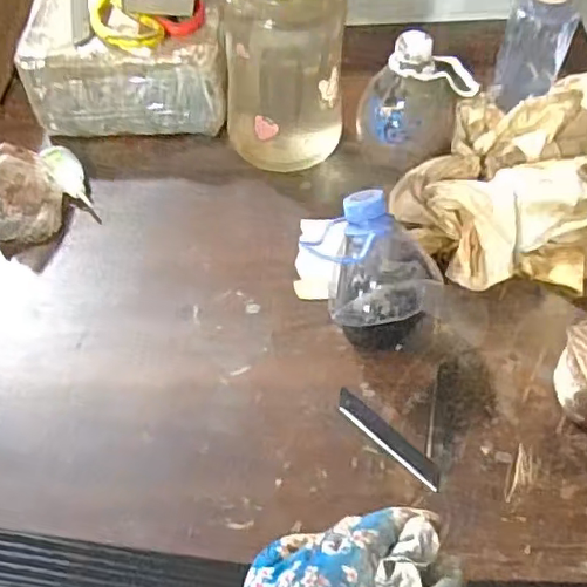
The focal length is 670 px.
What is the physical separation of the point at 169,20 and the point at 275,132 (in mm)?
150

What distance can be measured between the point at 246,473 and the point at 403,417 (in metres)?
0.128

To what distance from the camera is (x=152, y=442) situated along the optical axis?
0.510 meters

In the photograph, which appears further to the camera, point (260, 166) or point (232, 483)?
point (260, 166)

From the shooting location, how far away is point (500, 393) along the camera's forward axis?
0.539 meters

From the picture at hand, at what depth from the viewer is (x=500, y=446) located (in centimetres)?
51.2

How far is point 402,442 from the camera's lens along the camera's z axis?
0.513 metres

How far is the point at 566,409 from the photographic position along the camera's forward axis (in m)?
0.526

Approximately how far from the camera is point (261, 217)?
0.644m

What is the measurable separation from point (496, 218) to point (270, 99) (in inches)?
8.76

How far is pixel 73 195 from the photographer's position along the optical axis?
0.638 metres

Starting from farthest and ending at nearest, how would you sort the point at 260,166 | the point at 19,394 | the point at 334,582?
the point at 260,166
the point at 19,394
the point at 334,582

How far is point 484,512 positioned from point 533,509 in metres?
0.035

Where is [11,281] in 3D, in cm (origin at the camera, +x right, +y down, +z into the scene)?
(-25.3, -1.1, 59.2)

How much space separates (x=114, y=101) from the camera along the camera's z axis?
0.659 meters

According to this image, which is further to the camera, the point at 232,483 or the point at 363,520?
the point at 232,483

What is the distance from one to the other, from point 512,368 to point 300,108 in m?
0.290

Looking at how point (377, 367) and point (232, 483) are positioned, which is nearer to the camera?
point (232, 483)

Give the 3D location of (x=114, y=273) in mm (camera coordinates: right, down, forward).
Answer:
(-161, -18, 600)

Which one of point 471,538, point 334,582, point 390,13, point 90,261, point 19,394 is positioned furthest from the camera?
point 390,13

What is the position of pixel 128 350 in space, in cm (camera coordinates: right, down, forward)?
(-13.7, 4.8, 55.4)

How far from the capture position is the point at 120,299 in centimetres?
58.2

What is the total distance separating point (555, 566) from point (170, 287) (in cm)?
36.7
